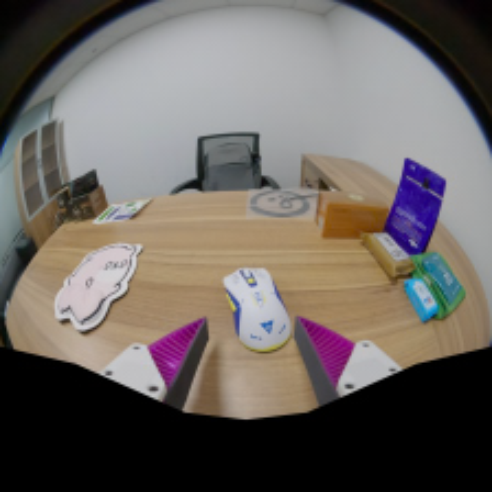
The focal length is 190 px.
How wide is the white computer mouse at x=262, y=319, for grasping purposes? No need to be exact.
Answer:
5 cm
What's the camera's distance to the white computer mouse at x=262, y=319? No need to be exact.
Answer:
19 cm
